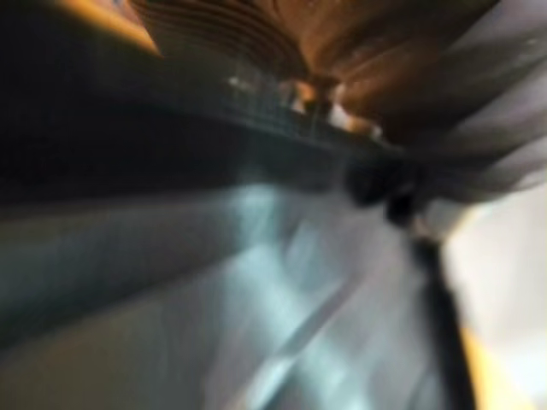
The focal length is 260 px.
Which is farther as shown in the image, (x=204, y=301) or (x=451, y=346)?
(x=451, y=346)

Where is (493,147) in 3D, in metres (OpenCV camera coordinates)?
(0.069, -0.021, 0.084)

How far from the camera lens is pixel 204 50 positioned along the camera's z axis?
7.1 cm

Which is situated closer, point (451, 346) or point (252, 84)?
point (252, 84)

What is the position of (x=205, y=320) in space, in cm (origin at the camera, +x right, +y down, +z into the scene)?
(-1.9, 2.6, 6.3)

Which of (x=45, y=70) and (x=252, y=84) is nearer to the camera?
(x=45, y=70)

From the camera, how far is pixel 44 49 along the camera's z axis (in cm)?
4.5

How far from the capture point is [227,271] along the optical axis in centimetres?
7.2

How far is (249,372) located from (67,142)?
0.065m

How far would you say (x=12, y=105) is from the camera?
4.2 centimetres

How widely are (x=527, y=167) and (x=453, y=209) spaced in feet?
0.141

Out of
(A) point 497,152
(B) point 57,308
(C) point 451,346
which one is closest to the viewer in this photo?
(B) point 57,308

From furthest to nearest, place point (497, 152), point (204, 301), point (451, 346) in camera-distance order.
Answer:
1. point (451, 346)
2. point (497, 152)
3. point (204, 301)

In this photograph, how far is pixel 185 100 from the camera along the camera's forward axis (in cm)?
6.6

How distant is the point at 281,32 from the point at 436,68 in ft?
0.126

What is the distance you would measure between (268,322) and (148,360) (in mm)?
34

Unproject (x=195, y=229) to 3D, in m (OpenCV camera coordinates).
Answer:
(-0.023, 0.004, 0.068)

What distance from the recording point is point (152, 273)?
0.057 meters

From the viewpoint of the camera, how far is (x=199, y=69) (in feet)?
0.229

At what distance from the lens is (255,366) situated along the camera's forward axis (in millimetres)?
68

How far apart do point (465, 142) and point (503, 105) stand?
16 millimetres

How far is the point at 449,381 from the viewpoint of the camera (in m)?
0.118
